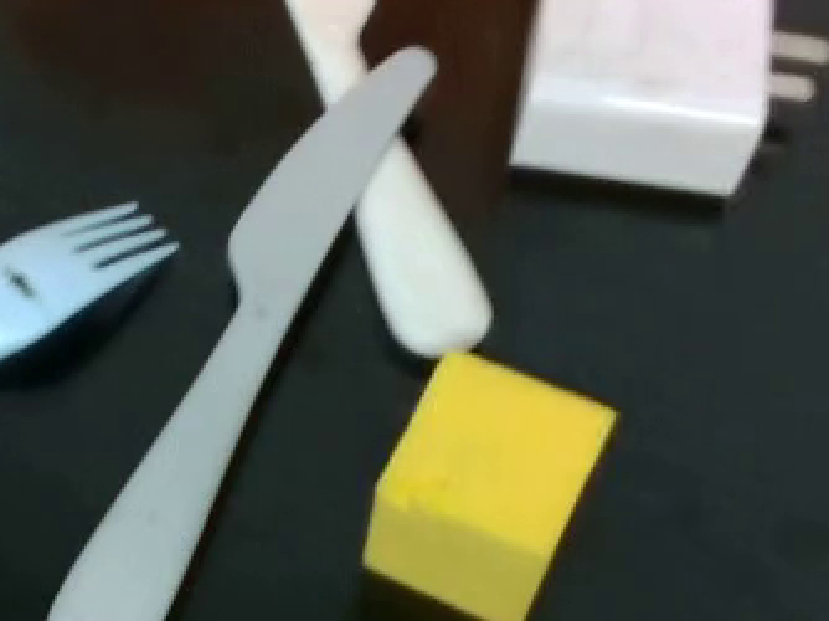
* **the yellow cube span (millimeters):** 47
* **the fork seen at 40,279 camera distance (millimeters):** 328
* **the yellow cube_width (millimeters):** 33
